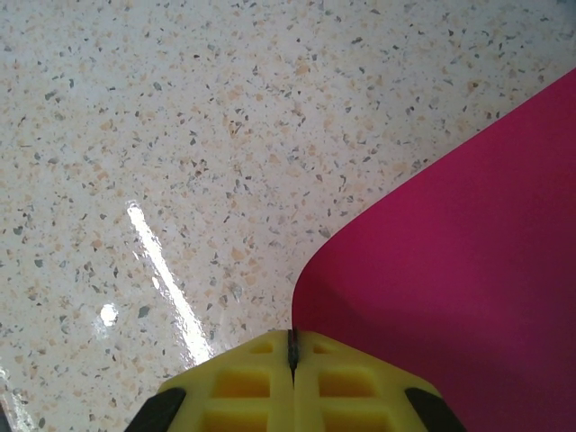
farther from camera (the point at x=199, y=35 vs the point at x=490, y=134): the point at x=199, y=35
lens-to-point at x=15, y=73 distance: 15cm
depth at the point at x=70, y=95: 15cm
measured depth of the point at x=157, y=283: 13cm
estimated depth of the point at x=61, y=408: 13cm
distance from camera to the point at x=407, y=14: 14cm
